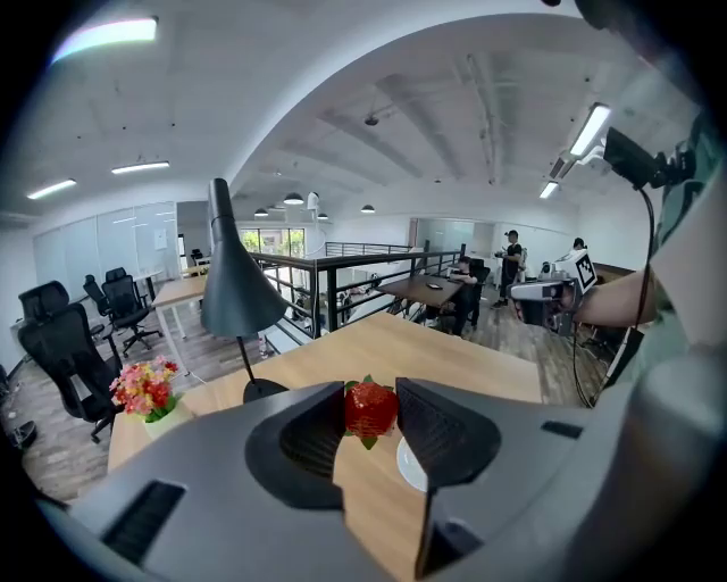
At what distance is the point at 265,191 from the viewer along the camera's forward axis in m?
5.481

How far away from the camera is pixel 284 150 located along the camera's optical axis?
335.3 cm

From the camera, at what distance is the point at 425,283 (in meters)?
1.751

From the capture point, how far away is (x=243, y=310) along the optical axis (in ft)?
0.685

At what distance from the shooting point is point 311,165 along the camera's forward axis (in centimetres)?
433.8

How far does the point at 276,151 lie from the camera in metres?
3.335

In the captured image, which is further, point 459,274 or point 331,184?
point 331,184

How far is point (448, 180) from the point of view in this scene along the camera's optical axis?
16.031 feet

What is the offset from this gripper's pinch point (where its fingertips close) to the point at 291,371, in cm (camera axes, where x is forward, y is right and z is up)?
(38.5, -24.5, -19.2)

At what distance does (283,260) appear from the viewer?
1.327 metres

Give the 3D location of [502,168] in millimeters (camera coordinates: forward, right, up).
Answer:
(3223, 3670, 3381)

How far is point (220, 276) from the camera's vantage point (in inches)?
8.11

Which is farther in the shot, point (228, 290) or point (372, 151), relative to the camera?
point (372, 151)

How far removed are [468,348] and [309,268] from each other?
39.48 inches

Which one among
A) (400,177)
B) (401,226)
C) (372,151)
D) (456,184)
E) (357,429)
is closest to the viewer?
(357,429)

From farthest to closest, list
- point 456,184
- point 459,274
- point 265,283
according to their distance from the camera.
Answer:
point 456,184
point 459,274
point 265,283

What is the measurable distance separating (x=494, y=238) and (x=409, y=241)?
3.088m

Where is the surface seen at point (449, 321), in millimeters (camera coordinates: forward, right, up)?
(2466, 1286, -409)

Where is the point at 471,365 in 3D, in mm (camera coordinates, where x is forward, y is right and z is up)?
(535, 384, -256)

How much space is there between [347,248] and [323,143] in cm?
437.6

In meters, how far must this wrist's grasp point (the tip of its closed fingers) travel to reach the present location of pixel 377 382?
0.421

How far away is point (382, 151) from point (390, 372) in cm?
510.1

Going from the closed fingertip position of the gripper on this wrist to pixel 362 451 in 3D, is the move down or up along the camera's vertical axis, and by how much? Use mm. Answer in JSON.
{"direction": "down", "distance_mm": 271}

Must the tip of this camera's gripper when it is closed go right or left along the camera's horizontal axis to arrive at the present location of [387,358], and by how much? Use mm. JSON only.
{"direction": "right", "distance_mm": 71}

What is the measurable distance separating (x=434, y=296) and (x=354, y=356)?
3.330 ft

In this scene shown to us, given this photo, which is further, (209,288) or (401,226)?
(401,226)

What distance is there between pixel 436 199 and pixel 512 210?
8.353 ft
